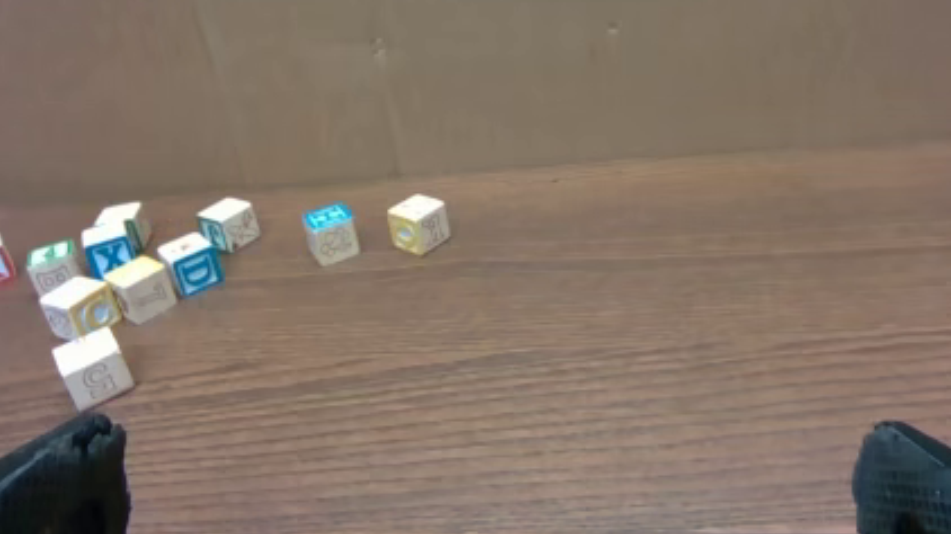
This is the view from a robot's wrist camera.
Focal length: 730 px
How far are you from the pale printed cube located at (140, 282)? Measure from the fingertips.
[a] 44.8 centimetres
[b] 70.6 centimetres
[c] 28.4 centimetres
Answer: a
